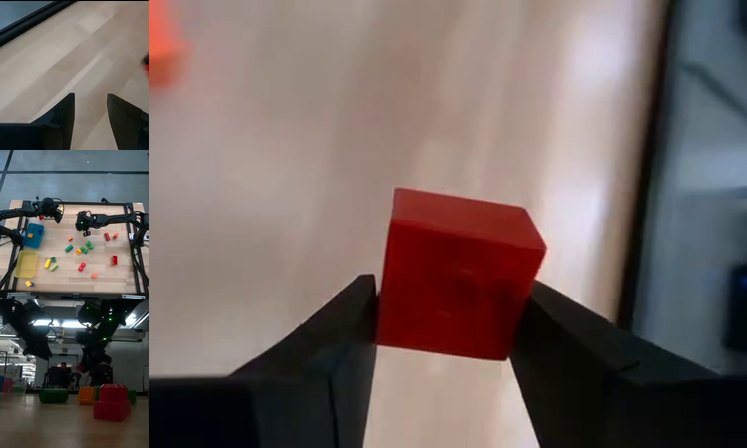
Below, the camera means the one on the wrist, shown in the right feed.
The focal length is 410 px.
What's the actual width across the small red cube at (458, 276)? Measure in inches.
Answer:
Approximately 1.3in.
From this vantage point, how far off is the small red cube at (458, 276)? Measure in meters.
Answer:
Approximately 0.085m.
